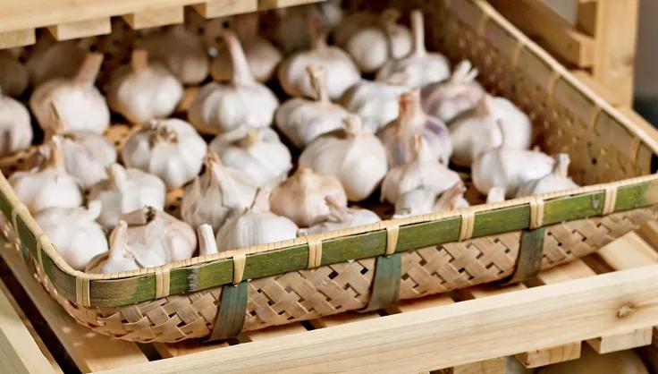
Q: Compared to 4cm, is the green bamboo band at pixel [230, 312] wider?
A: No.
